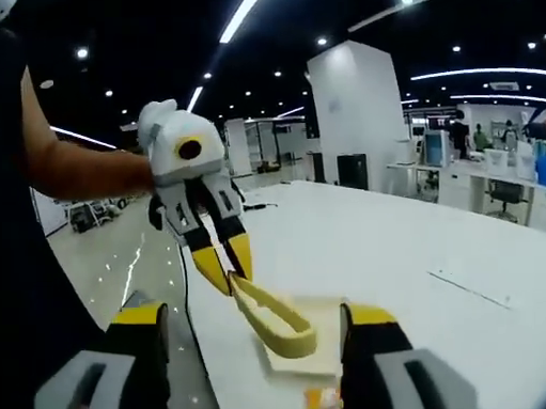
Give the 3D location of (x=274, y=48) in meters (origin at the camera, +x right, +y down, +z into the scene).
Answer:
(0.066, -2.466, 2.943)

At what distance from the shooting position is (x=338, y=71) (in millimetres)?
2809

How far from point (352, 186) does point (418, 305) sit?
271.3 centimetres

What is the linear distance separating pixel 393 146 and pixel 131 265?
3.841 metres

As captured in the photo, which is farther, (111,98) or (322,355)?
(111,98)

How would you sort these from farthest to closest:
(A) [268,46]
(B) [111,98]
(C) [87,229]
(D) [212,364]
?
(C) [87,229] → (B) [111,98] → (A) [268,46] → (D) [212,364]

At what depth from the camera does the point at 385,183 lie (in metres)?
2.931

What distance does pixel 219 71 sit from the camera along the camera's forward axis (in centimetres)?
344.8

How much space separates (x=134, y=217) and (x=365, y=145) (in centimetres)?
543.0

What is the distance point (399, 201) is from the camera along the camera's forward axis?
112.8cm

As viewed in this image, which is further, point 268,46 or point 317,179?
point 317,179

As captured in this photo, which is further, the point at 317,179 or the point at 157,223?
the point at 317,179

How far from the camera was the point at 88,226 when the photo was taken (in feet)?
14.031

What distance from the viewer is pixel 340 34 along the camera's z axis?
100.12 inches

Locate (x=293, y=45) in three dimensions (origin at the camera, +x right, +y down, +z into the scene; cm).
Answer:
(37.0, -249.7, 288.7)

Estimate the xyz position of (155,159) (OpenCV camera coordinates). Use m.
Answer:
(-0.114, -0.045, 0.196)

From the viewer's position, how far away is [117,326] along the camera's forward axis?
0.228ft

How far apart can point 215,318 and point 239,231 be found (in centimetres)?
35.8

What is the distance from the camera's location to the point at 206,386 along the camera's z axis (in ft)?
0.952

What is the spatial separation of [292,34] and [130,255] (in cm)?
406.1

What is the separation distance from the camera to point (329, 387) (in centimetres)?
26.2

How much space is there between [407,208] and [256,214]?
0.811 m

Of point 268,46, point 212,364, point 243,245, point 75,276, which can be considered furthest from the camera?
point 268,46
